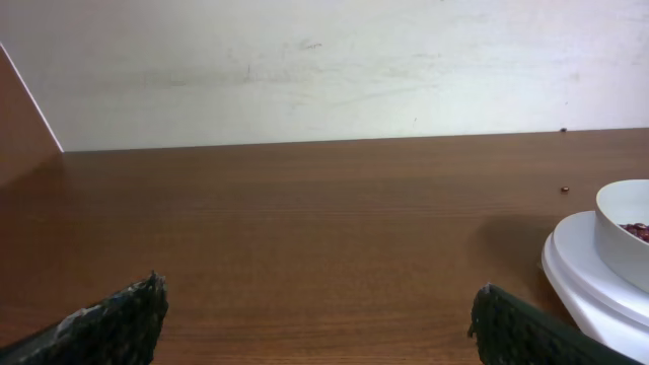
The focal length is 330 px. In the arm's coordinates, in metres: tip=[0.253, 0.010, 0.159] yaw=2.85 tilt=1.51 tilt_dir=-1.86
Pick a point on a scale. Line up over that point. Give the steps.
Scale: pixel (598, 279)
Going straight down, the gripper lands: below the image
Offset right in the image ≈ 0.208 m
Offset up in the image ≈ 0.121 m
Image right, in the arm's axes = (cos(yaw), sin(yaw)) = (cos(2.85), sin(2.85)) = (-0.958, 0.287)
Image up, in the arm's axes = (-sin(yaw), cos(yaw)) = (-0.287, -0.958)
Move = offset right × image right + offset up × image up = 0.208 × (-0.958, 0.287) + 0.121 × (-0.287, -0.958) = (-0.234, -0.056) m
Target = tip + move = (0.253, 0.010) + (-0.234, -0.056) = (0.019, -0.046) m
Length of the move = √((-0.234)² + (-0.056)²) = 0.241 m
Already lined up (within 0.02 m)? 0.241 ≥ 0.02, so no
